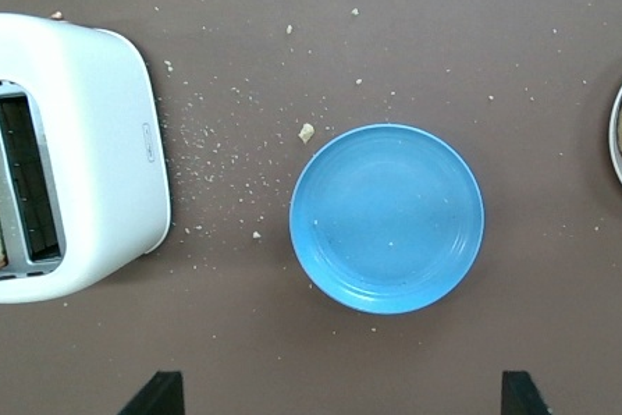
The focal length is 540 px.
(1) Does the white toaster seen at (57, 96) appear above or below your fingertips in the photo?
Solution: above
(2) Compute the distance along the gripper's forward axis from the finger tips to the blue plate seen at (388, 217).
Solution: approximately 40.5 centimetres
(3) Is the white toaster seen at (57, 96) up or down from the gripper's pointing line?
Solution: up
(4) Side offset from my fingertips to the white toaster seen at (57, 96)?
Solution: 22.8 centimetres left
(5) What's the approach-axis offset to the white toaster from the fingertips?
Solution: approximately 24.2 centimetres
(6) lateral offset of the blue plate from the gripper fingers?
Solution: 2.0 centimetres right
